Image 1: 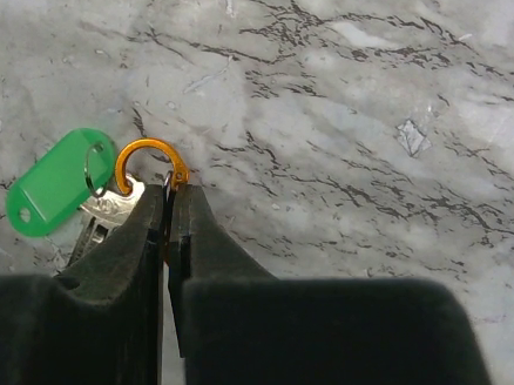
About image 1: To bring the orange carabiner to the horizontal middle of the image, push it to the right.
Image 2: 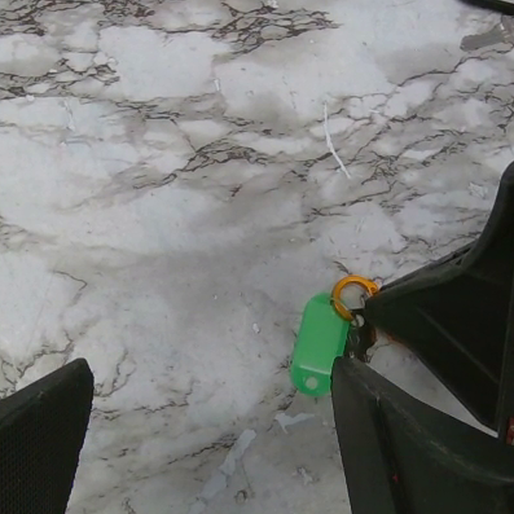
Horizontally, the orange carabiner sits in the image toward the right.
